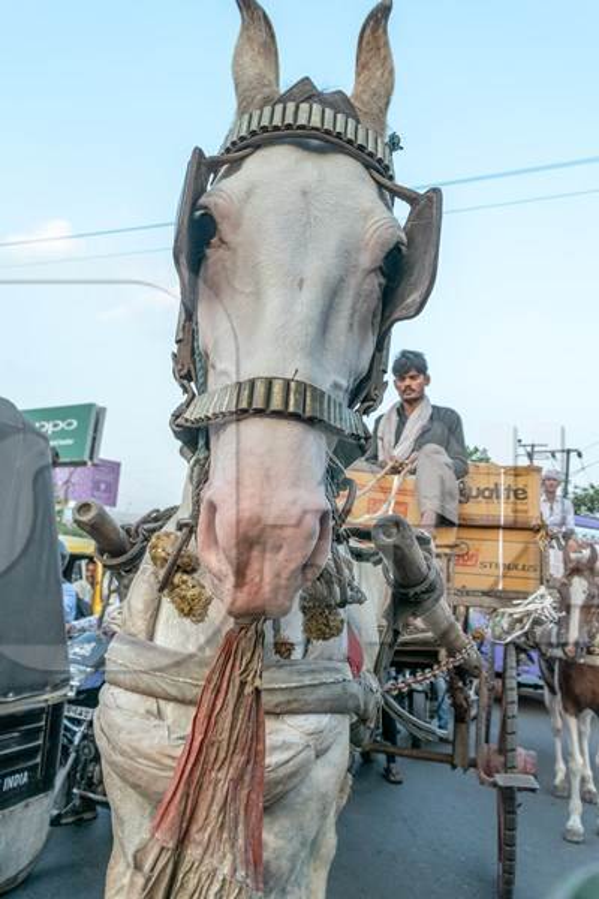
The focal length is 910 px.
1. Let me know the length of the cardboard box at (481, 493).
0.83m
2. Looking at this photo, what's the depth of the metal chain at (429, 673)?
3.33m
3. what depth is the white fabric wrap at
4.16m
